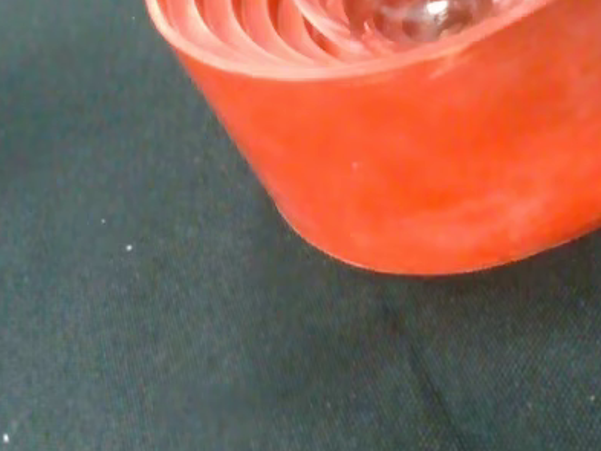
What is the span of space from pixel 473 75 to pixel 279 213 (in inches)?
2.67

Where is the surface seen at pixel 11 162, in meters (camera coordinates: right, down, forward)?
(-0.069, -0.015, 0.231)

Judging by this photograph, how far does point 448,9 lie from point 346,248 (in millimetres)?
44

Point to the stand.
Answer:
(473,139)

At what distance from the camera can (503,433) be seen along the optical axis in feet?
0.456

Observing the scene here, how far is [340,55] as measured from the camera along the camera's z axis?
0.163 meters

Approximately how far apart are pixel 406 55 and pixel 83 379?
9.2 centimetres

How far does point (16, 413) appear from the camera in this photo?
18.0cm

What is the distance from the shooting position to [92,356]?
18.1cm

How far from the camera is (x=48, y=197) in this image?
8.55 inches

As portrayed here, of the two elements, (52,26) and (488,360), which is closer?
(488,360)

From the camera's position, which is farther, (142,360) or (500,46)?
(142,360)

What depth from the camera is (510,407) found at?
141 millimetres

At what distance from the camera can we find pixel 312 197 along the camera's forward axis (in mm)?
157

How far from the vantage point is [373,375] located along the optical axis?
0.507ft

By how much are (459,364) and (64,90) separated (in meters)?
0.137

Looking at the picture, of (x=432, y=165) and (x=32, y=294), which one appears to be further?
(x=32, y=294)

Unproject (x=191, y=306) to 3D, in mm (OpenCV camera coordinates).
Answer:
(-21, 16, 180)
